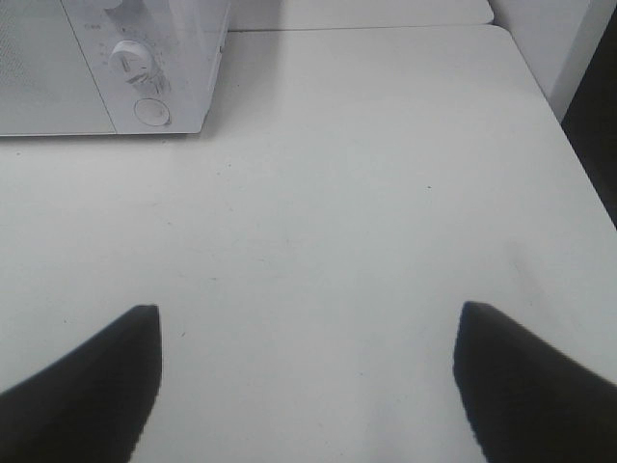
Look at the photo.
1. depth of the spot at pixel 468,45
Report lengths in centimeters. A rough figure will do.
65 cm
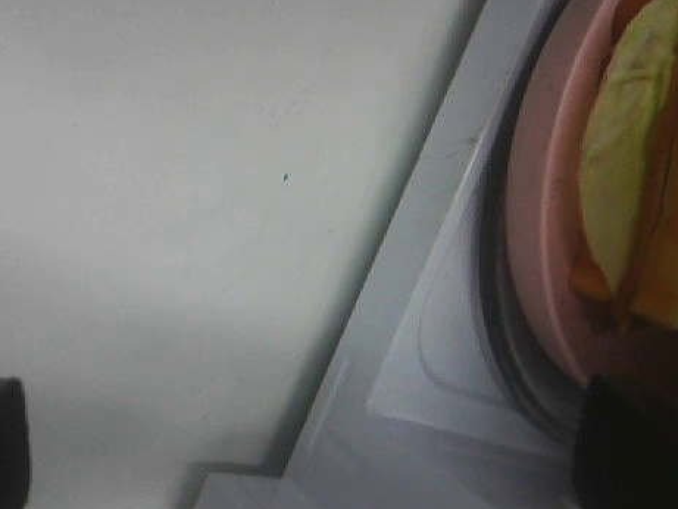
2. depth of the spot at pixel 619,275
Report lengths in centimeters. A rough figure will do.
30 cm
